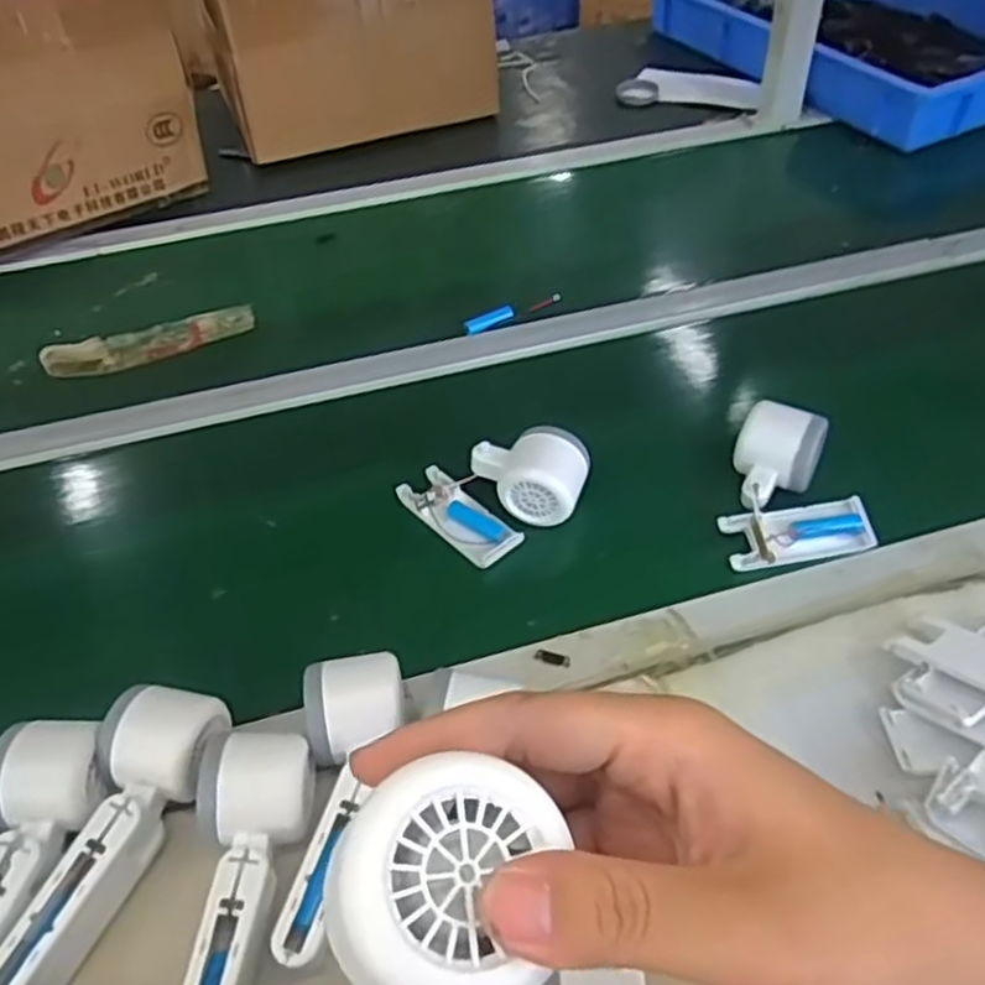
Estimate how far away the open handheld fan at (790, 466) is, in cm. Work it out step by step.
Endpoints: (762, 399), (761, 569)
Real span ≈ 12.3 cm
Span in pixels = √((762 - 761)² + (569 - 399)²) = 170 px
Focal length ≈ 830 px
Distance = focal length · real span / span in pixels = 830 · 12.3 / 170 = 60.1 cm
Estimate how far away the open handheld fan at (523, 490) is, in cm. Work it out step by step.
Endpoints: (434, 532), (581, 442)
Real span ≈ 12.8 cm
Span in pixels = √((581 - 434)² + (532 - 442)²) = 172 px
Distance = focal length · real span / span in pixels = 830 · 12.8 / 172 = 61.8 cm
